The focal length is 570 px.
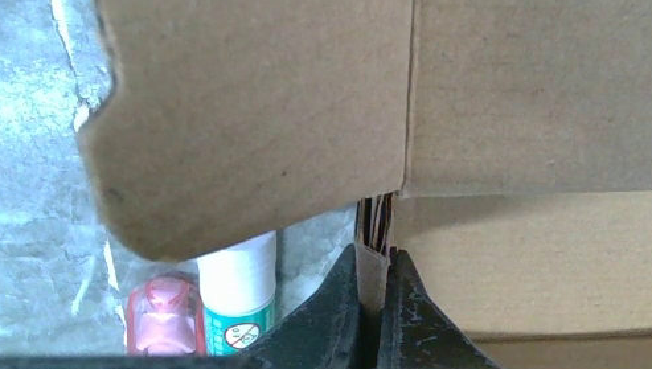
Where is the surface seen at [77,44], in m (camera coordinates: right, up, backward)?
(-0.054, 0.031, -0.135)

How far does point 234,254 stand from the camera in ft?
0.477

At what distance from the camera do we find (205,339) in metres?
0.170

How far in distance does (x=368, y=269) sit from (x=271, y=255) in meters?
0.038

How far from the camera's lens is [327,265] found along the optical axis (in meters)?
0.169

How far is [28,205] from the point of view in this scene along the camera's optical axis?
15.9 centimetres

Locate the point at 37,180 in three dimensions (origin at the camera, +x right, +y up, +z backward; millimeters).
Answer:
(-72, 1, -155)

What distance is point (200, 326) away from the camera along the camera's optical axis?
169 mm

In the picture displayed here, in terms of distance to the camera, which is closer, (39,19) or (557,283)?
(39,19)

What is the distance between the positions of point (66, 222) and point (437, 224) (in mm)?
99

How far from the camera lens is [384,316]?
9.6cm

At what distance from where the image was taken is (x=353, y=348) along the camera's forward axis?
0.082 metres

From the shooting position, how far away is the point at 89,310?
179mm

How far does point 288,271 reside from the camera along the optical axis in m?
0.170

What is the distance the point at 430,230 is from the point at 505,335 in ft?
0.171

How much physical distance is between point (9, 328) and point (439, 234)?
132 millimetres

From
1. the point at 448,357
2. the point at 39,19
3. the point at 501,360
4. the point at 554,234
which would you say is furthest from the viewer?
the point at 501,360

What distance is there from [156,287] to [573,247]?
119mm

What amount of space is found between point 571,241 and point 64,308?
150 mm

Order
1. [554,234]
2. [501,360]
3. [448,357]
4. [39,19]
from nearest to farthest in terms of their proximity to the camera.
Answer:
1. [448,357]
2. [39,19]
3. [554,234]
4. [501,360]

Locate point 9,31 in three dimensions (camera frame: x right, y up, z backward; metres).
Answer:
(-0.068, 0.033, -0.134)

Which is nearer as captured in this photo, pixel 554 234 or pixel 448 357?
pixel 448 357
